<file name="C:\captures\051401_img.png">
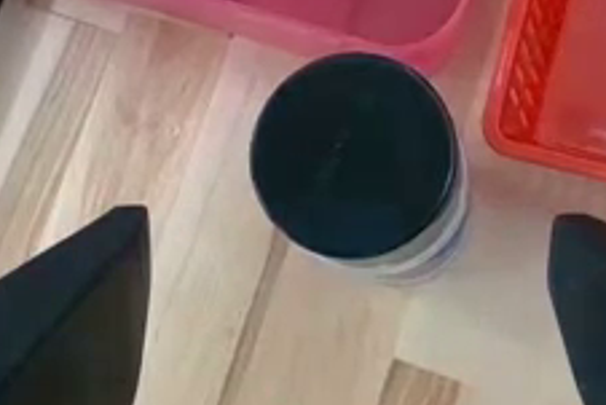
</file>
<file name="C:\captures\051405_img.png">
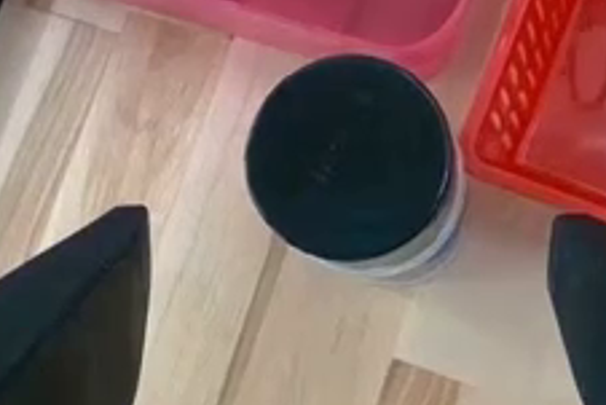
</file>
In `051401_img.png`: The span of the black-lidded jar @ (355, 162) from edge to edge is 46 millimetres.
